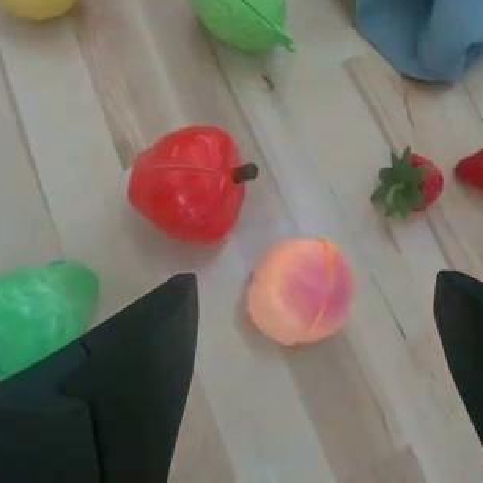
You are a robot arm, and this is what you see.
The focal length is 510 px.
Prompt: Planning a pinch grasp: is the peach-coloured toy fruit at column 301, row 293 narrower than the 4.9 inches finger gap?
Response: Yep

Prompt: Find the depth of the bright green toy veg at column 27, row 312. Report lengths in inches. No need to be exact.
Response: 9 inches

